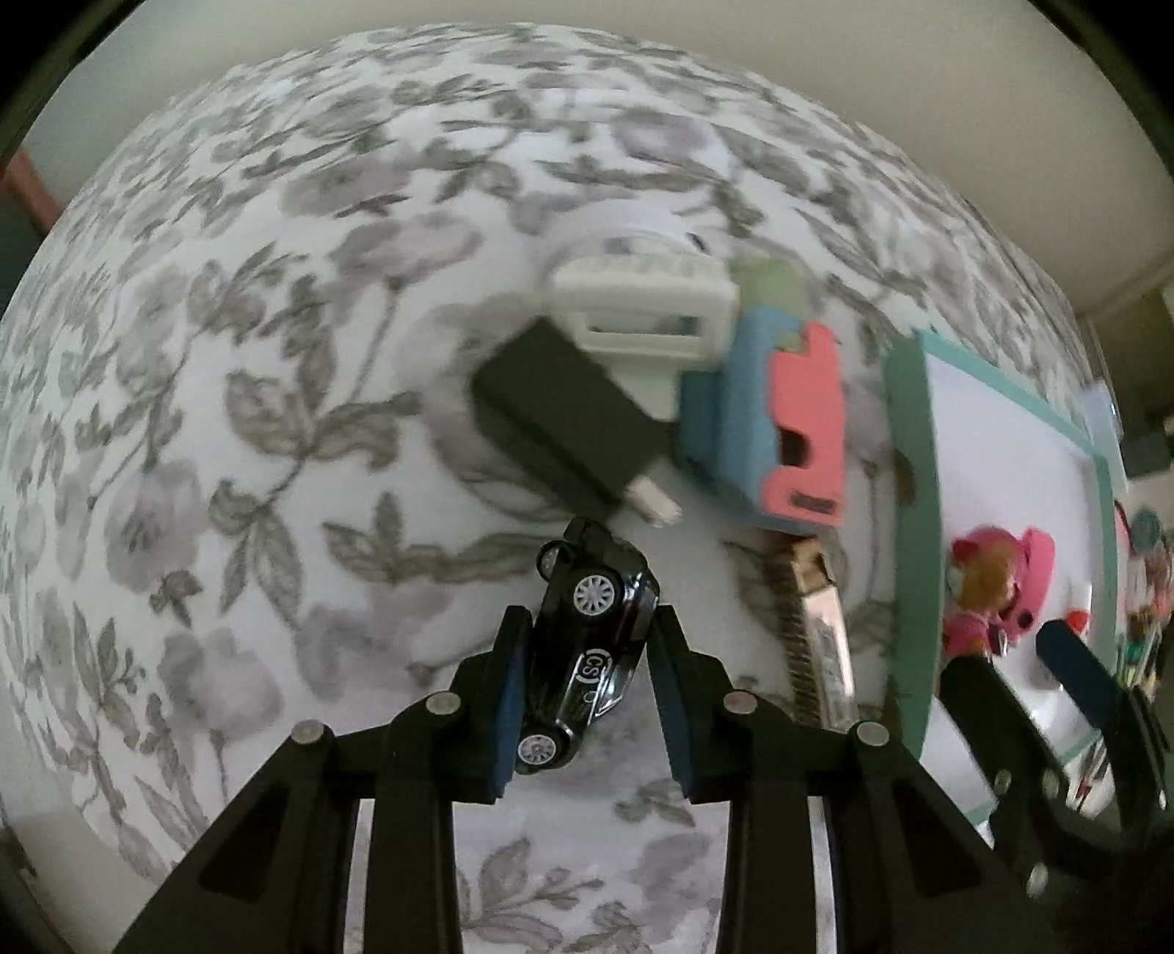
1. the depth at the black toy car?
9.8 centimetres
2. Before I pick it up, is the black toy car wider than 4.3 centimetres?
No
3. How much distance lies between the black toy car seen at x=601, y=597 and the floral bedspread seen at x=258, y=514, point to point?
12.0 centimetres
